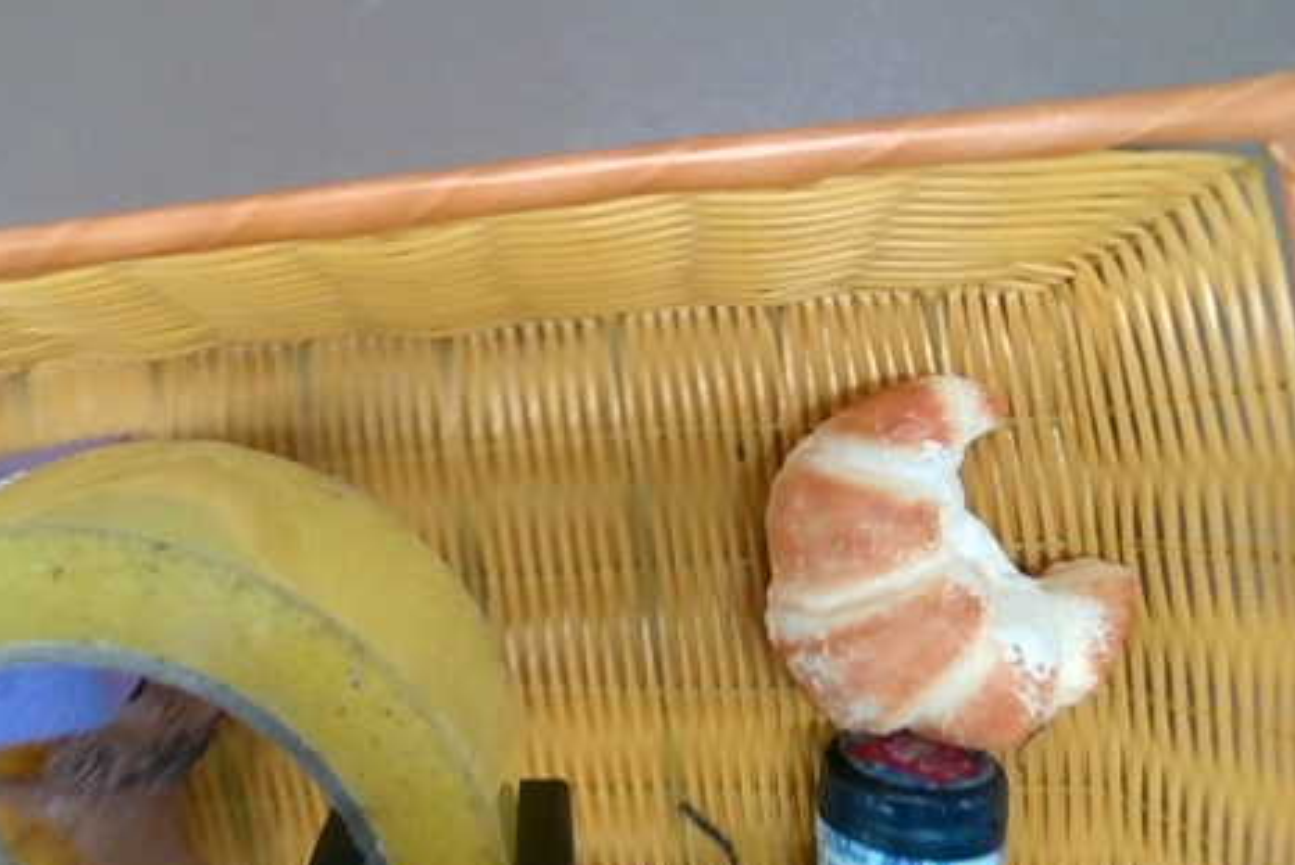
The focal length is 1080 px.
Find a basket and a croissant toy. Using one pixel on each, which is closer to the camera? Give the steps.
Basket: pixel (565, 357), depth ≈ 30.0 cm
Croissant toy: pixel (904, 621), depth ≈ 25.9 cm
Depths: 25.9 < 30.0
Answer: croissant toy
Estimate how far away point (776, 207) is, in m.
0.235
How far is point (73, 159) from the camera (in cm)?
30.8
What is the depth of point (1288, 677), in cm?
25.5
